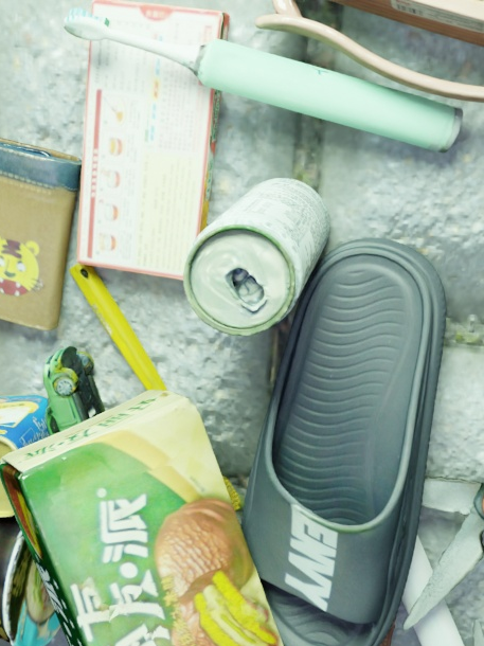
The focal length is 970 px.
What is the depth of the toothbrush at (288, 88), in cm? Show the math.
Opposite edges: (64, 20), (459, 131)
Real size across the view: about 22.5 cm
Size in the image = sqrt((459 - 64)^2 + (131 - 20)^2) = 410 px
Depth = focal length * real size / size in the image = 970 * 22.5 / 410 = 53.2 cm
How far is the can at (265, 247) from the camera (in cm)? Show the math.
Opposite edges: (297, 179), (214, 327)
Real size across the view: about 9.1 cm
Size in the image = sqrt((297 - 214)^2 + (327 - 179)^2) = 170 px
Depth = focal length * real size / size in the image = 970 * 9.1 / 170 = 51.9 cm
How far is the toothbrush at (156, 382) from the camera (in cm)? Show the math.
Opposite edges: (79, 264), (235, 508)
Real size across the view: about 18.6 cm
Size in the image = sqrt((235 - 79)^2 + (508 - 264)^2) = 290 px
Depth = focal length * real size / size in the image = 970 * 18.6 / 290 = 62.2 cm
